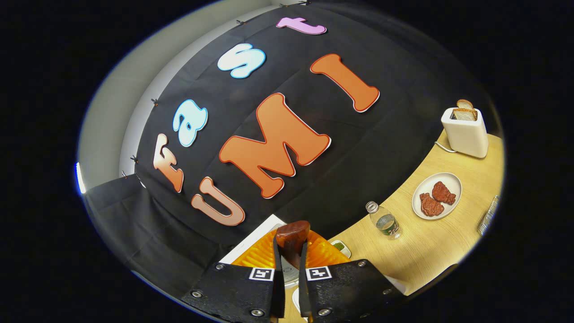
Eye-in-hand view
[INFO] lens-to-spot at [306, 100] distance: 47.2 cm
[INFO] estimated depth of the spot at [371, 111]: 46.1 cm
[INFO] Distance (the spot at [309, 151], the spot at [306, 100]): 21.3 cm
